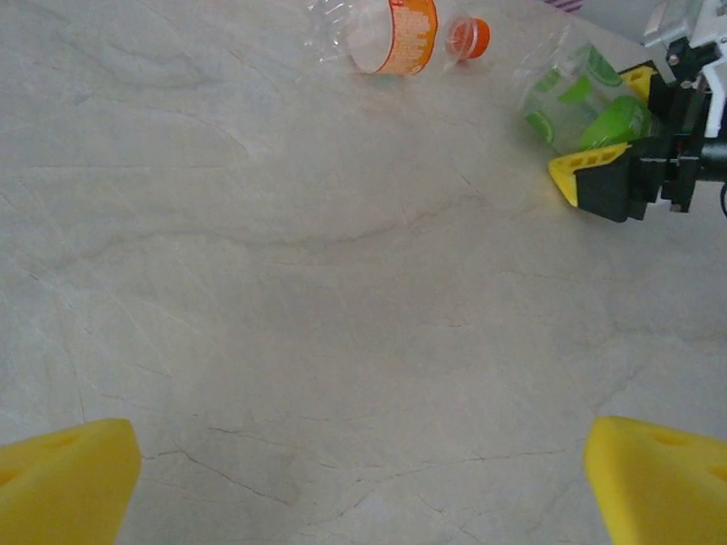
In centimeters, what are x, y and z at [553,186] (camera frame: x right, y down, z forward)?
(15.9, -7.1, 36.0)

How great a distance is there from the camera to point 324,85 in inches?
12.81

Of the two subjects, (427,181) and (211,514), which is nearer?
(211,514)

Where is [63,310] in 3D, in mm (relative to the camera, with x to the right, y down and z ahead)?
(-148, 18, 222)

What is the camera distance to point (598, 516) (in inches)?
10.55

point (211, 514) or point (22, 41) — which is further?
point (22, 41)

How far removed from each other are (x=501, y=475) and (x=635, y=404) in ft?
0.40

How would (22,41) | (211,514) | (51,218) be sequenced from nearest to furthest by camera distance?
(211,514)
(51,218)
(22,41)

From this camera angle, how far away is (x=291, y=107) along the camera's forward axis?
1.015 feet

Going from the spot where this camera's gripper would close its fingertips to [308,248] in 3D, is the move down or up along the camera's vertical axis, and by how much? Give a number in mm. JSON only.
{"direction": "up", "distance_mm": 51}

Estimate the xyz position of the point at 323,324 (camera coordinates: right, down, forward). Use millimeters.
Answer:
(-20, 29, 260)

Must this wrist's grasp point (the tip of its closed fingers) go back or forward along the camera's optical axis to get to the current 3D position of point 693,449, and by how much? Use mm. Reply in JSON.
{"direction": "back", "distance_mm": 18}

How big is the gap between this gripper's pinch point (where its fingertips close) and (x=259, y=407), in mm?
154

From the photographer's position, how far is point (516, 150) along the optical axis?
1.186 feet

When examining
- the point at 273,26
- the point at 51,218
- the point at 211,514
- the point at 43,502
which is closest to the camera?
the point at 43,502

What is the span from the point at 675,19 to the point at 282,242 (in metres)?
0.26

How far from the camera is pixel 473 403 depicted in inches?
10.64

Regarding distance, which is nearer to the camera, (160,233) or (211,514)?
(211,514)

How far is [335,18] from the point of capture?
0.963 feet

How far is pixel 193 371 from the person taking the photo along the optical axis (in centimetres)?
23.0

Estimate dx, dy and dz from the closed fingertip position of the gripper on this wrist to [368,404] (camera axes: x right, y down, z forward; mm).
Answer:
(6, 38, 158)

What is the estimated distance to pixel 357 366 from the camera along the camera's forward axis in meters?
0.26

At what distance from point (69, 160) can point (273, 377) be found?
16.8 centimetres

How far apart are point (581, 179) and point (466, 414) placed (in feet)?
0.63

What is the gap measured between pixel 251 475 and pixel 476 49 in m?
0.35

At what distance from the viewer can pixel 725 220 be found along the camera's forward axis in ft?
1.36

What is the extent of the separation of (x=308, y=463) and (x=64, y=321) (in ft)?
0.47
